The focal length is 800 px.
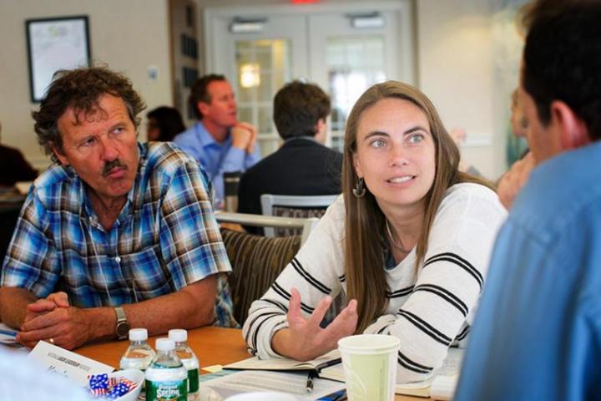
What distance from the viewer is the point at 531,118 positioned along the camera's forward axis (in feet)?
2.55

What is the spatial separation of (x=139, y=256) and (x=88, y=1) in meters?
5.60

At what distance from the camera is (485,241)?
5.30 ft

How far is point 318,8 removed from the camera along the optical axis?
26.3ft

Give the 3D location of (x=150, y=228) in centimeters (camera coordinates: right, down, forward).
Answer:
(-41, 8, 218)

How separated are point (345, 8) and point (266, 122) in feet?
4.55

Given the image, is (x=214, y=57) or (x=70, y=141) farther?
(x=214, y=57)

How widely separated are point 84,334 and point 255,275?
555 millimetres

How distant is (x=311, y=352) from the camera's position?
1.51 metres

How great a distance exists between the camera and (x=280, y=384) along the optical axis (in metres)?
1.41

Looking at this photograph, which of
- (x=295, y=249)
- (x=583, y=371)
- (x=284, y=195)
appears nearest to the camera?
(x=583, y=371)

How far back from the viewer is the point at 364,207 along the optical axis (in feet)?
6.39

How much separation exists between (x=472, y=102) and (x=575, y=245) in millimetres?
7425

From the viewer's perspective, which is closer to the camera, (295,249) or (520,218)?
(520,218)

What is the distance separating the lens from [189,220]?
2.14m

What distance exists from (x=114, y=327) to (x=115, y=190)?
451 mm

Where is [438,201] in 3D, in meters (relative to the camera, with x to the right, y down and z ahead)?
(0.31, 0.00, 1.77)

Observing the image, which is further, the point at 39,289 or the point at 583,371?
the point at 39,289

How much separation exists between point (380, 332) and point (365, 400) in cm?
49

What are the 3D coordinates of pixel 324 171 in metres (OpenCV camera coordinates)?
(0.11, -0.13, 3.62)

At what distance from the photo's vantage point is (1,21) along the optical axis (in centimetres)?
724

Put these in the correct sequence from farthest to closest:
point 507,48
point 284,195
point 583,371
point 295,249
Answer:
1. point 507,48
2. point 284,195
3. point 295,249
4. point 583,371

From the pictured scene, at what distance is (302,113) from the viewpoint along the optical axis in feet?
13.0
